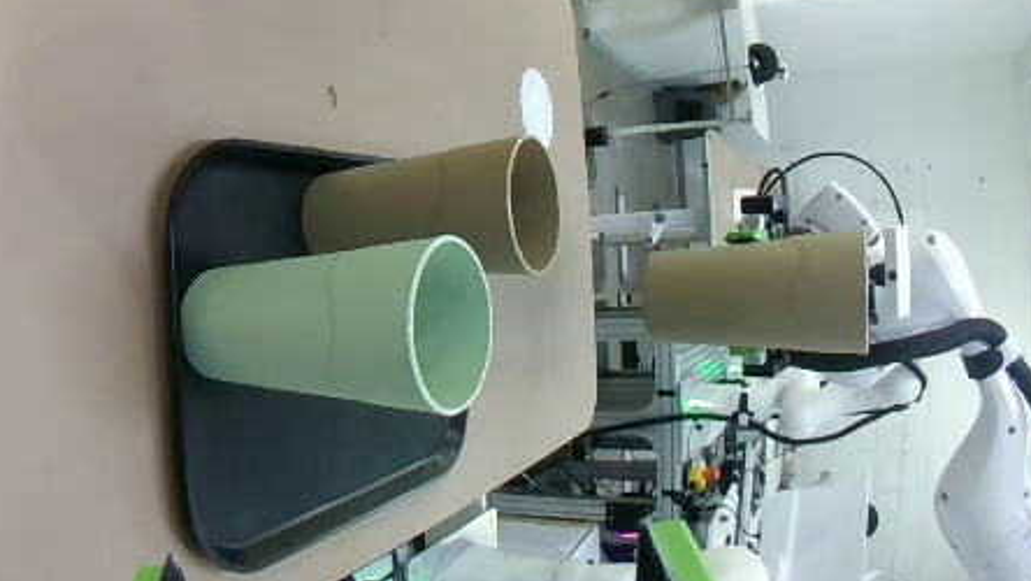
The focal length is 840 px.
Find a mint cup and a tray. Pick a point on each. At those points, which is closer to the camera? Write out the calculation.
Mint cup: pixel (384, 326), depth ~ 37.7 cm
Tray: pixel (282, 465), depth ~ 53.4 cm
Depths: 37.7 < 53.4
Closer: mint cup
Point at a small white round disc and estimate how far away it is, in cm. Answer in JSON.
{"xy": [535, 87], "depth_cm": 95.6}
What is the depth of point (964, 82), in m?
4.18
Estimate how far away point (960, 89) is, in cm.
420.6
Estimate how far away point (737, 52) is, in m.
3.82
